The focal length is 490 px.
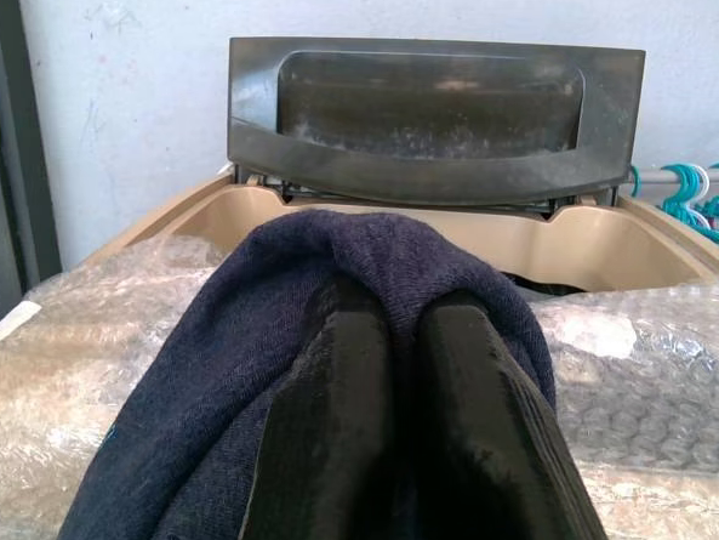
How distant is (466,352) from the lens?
2.57 inches

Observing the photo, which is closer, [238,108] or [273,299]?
[273,299]

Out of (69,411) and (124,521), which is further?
(69,411)

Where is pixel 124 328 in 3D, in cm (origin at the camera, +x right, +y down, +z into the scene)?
(-12.1, 3.0, 25.1)

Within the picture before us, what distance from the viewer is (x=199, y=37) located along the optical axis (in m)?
0.665

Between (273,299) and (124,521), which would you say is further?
(273,299)

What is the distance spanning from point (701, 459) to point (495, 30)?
0.571m

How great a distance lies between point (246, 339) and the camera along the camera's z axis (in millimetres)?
103

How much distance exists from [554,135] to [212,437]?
511 mm

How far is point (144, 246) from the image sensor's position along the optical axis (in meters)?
0.338

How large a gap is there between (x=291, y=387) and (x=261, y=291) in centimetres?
5.2

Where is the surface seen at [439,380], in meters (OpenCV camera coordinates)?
(0.010, 0.014, 0.064)

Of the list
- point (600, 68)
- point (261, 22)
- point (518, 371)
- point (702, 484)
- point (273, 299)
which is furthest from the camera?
point (261, 22)

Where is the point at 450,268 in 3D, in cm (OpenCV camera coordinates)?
(1.5, 0.0, 8.1)

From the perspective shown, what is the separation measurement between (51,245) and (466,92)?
68.0 cm

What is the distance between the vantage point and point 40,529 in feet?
0.714

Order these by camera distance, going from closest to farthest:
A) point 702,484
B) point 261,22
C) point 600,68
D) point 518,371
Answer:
point 518,371 → point 702,484 → point 600,68 → point 261,22

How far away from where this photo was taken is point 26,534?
0.719ft

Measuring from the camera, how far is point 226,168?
1.946 ft

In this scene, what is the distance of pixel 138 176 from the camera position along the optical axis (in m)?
0.741

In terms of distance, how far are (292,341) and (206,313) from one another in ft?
0.121

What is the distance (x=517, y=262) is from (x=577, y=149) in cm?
13.4

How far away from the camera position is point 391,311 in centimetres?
7.5
